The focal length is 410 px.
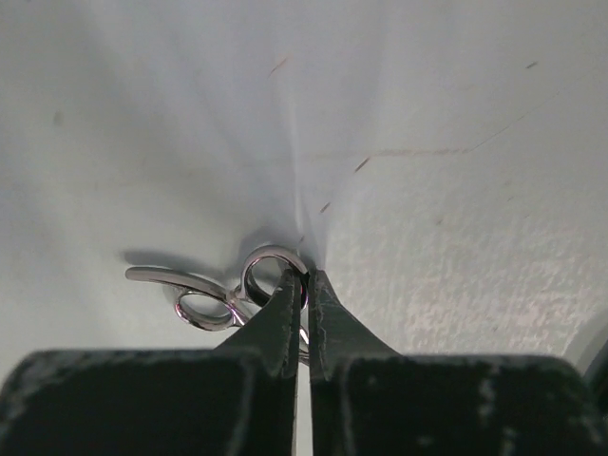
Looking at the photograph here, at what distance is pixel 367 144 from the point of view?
0.397 ft

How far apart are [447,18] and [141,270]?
0.128 meters

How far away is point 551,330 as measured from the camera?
0.568ft

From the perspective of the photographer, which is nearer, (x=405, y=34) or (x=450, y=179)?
(x=405, y=34)

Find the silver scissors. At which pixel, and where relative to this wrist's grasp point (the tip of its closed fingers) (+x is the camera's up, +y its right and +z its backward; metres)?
(229, 302), offset (-0.009, -0.030, -0.008)

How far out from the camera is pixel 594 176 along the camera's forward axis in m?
0.126

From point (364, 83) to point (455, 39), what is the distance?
0.082ft

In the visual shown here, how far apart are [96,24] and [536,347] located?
7.99 inches

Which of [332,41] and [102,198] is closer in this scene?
[332,41]

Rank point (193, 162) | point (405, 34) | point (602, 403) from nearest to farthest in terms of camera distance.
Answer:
point (405, 34) < point (193, 162) < point (602, 403)

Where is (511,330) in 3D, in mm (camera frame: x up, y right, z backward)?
(-44, 89, -173)

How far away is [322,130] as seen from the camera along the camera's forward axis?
0.389ft

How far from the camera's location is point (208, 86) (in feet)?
0.365

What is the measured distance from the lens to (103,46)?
105 millimetres

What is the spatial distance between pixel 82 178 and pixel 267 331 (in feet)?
0.272

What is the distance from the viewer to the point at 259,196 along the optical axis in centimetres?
13.2

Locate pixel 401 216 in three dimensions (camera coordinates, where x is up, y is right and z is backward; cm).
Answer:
(0.4, 3.3, -13.7)

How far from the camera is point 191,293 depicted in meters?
0.156
